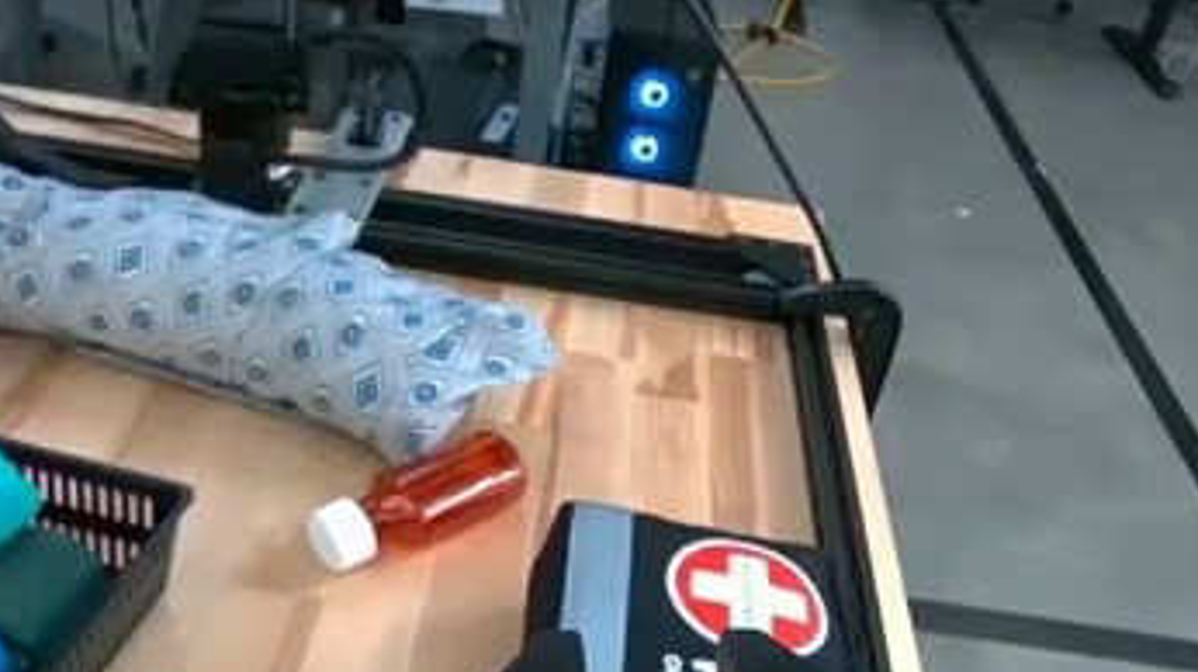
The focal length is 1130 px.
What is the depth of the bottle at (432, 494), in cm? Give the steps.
Real size ≈ 10.7 cm
Endpoints: (312, 548), (518, 457)
Size in pixels = sqrt((518 - 312)^2 + (548 - 457)^2) = 225 px
Depth = focal length * real size / size in pixels = 1130 * 10.7 / 225 = 53.7 cm
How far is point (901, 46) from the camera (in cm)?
407.4
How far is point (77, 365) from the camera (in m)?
0.606
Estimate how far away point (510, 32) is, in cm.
280.6
